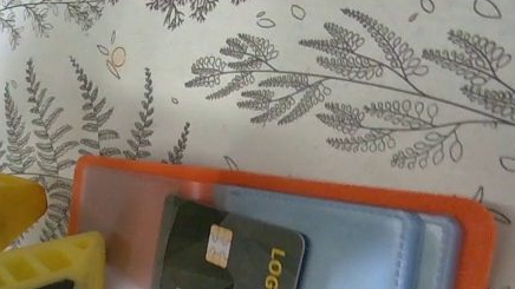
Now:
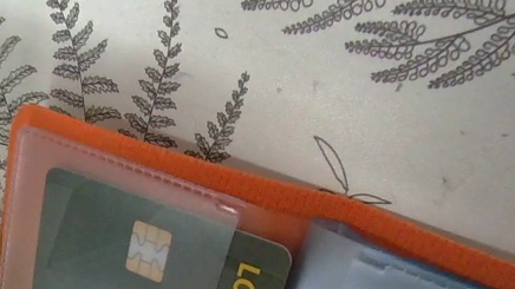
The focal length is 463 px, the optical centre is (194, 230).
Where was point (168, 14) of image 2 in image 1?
[146, 91]
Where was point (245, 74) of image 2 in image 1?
[187, 123]
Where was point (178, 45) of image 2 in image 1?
[152, 108]
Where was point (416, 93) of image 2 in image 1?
[272, 128]
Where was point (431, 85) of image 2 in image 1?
[279, 123]
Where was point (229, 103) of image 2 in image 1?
[180, 140]
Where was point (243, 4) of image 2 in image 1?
[185, 84]
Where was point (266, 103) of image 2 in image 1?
[199, 139]
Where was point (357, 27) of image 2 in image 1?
[242, 94]
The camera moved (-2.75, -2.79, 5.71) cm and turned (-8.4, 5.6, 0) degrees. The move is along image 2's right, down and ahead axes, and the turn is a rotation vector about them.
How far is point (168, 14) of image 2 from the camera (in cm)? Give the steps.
Same point in image 1: (146, 91)
Lens distortion: small
Corrected for the turn = (146, 91) rotated by (8.4, -5.6, 0) degrees = (95, 10)
Parallax in x = 95 − 168 = -73 px
Pixels from centre = 95 − 194 = -99 px
Depth = (focal length × move right − pixels from centre × move ahead) ÷ parallax = (463 × (-2.75) − (-99) × 5.71) ÷ (-73) = (-1273.25 − (-565.29)) ÷ (-73) = -707.96 ÷ (-73) = 9.7 cm
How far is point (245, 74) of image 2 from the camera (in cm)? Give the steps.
Same point in image 1: (187, 123)
Lens distortion: small
Corrected for the turn = (187, 123) rotated by (8.4, -5.6, 0) degrees = (140, 47)
Parallax in x = 140 − 245 = -105 px
Pixels from centre = 140 − 194 = -54 px
Depth = (focal length × move right − pixels from centre × move ahead) ÷ parallax = (463 × (-2.75) − (-54) × 5.71) ÷ (-105) = (-1273.25 − (-308.34)) ÷ (-105) = -964.91 ÷ (-105) = 9.2 cm
